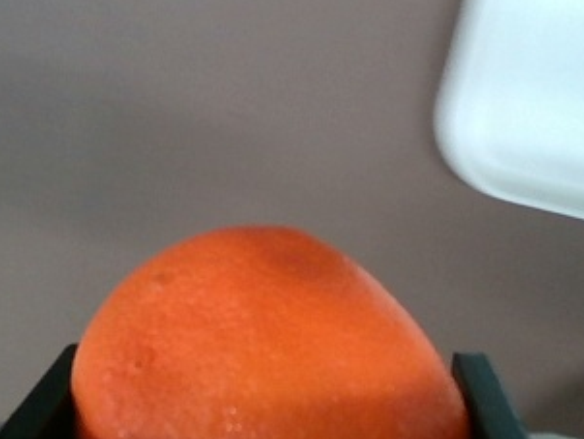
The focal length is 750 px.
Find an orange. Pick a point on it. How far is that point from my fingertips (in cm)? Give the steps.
Where the fingertips would meet: at (278, 403), depth ≈ 16.4 cm
Orange: at (273, 426), depth ≈ 11.4 cm
Ahead = object depth − fingertip depth = 11.4 − 16.4 = -5.0 cm
Right of the fingertips ≈ 0.2 cm
Down from the fingertips ≈ -1.6 cm
Straight-line distance = √(ahead² + right² + down²) = √((-5.0)² + 0.2² + (-1.6)²) = 5.3 cm
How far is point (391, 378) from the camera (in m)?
0.122
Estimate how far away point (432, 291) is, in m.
0.333
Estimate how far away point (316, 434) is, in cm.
11.4
